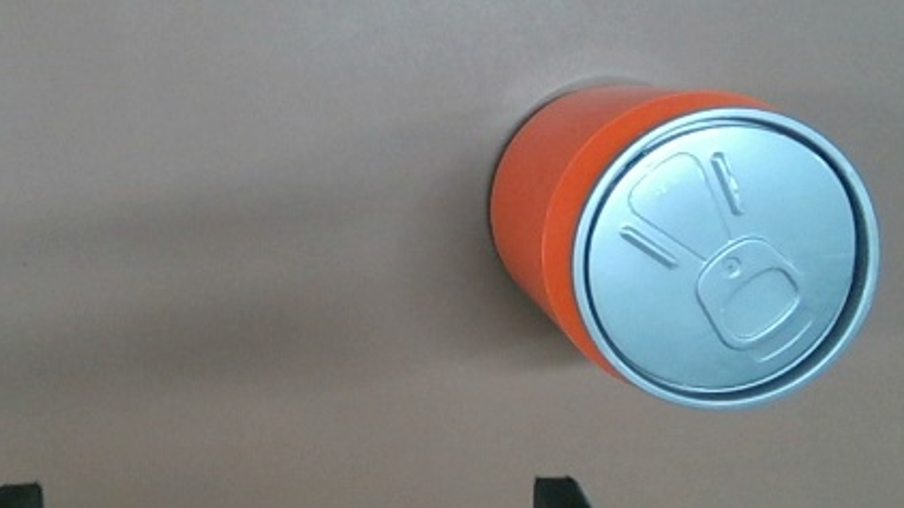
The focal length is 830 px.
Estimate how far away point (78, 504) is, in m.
0.68
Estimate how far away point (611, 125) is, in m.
0.46
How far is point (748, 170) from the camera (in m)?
0.43
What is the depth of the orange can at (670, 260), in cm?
43.4
